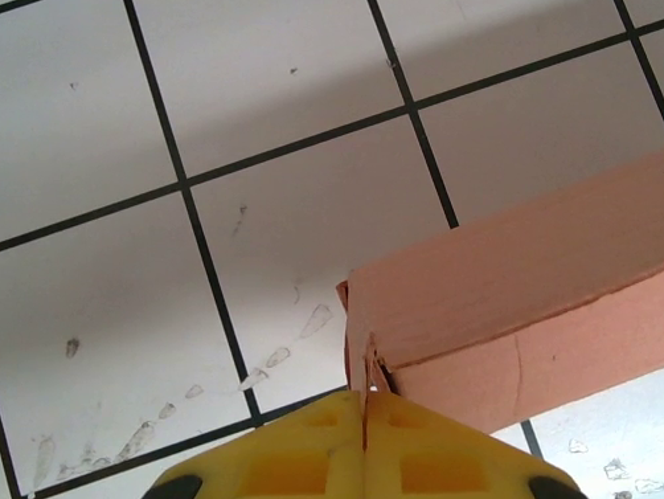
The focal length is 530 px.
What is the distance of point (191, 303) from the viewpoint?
0.215m

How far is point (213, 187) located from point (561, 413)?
0.547ft

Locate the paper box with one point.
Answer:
[568,279]

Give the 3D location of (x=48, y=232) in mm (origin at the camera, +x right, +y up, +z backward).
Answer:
(-117, 7, -220)

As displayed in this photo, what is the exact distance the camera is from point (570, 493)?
2.38 inches

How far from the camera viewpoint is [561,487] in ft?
0.203

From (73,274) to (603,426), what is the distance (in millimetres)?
222

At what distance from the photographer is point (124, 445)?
8.38 inches

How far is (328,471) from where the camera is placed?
0.068 meters

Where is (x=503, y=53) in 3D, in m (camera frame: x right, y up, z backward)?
(0.072, 0.083, -0.215)

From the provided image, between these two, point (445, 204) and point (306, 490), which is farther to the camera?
point (445, 204)

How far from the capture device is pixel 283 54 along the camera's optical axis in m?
0.220

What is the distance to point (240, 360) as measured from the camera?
0.213 m

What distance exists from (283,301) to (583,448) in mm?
132

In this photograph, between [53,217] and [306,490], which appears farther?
[53,217]

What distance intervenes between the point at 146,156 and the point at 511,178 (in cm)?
15.2

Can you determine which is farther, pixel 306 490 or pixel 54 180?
pixel 54 180

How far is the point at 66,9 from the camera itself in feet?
0.741
